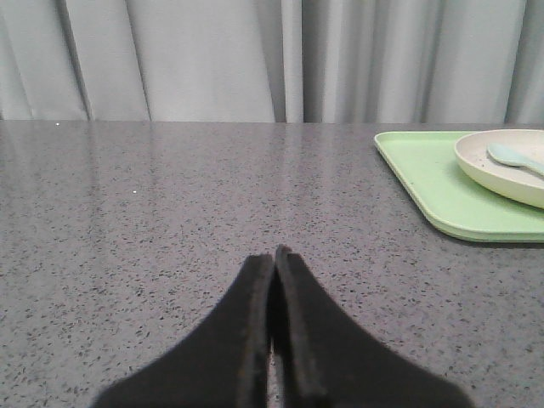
How far is it from the surface at (266, 87) over to the surface at (64, 351), in cm? -> 48.8
How far off is the surface at (475, 183) from whoever took this picture, in cm? -> 41.1
Estimate how far the surface at (329, 289) lies from the surface at (475, 183) in the physical scene. Measure in cm. -> 23.3
From the viewpoint of this shot, is the surface at (298, 186) under 70 centimeters away? True or false? -> True.
In this picture, how far from the camera is the surface at (356, 310), in cm? -> 24.0
Which of the surface at (64, 351) and the surface at (266, 87) is at the greater distance from the camera? -> surface at (266, 87)
Along the viewing direction, how far away is the surface at (316, 372), in cm? -> 6.3
How far does the camera sit from the surface at (329, 289), in cm? -> 25.9
